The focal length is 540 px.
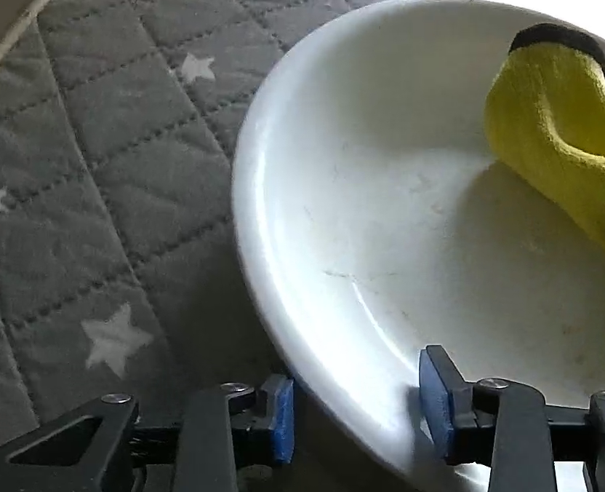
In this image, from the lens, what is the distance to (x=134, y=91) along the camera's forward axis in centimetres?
24.4

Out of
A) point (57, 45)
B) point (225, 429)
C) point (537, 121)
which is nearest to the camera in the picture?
point (225, 429)

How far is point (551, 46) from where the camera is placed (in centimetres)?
20.2

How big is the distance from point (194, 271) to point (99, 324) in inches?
1.60

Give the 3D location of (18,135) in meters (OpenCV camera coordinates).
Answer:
(-0.135, -0.051, 0.228)

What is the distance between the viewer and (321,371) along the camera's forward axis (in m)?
0.129

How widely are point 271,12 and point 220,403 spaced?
0.794ft

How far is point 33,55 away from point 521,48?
0.245 meters

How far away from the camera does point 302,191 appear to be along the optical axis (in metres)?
0.178

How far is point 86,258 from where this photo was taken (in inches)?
7.80

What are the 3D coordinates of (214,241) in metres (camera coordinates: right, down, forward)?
(-0.033, -0.002, 0.206)

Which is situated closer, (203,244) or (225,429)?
(225,429)

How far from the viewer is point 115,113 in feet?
0.776

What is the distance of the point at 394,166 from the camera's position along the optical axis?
20.6 centimetres

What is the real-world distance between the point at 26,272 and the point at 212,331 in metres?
0.079

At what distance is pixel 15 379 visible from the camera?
172 mm

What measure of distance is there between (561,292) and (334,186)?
0.100 metres

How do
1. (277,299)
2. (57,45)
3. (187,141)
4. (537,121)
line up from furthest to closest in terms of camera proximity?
(57,45), (187,141), (537,121), (277,299)

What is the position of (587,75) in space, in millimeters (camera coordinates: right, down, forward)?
(119, -72, 199)

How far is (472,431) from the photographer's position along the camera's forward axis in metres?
0.099

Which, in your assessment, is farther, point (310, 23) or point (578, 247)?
point (310, 23)

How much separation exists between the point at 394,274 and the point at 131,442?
0.118 meters

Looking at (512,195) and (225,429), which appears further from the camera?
(512,195)
